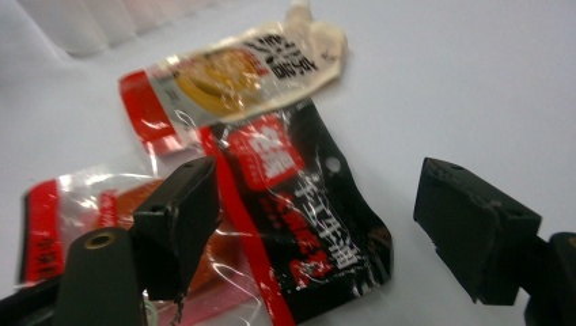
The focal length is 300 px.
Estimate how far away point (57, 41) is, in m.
0.231
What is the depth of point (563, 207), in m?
0.146
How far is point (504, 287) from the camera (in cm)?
6.9
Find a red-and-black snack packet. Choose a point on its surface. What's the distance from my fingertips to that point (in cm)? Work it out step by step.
Where the fingertips would meet: at (310, 185), depth ≈ 11.2 cm
Red-and-black snack packet: at (317, 239), depth ≈ 12.8 cm
Forward = object depth - fingertip depth = 12.8 - 11.2 = 1.6 cm
Right of the fingertips ≈ 0.4 cm
Down from the fingertips ≈ 2.5 cm
Distance = √(forward² + right² + down²) = √(1.6² + 0.4² + 2.5²) = 3.0 cm
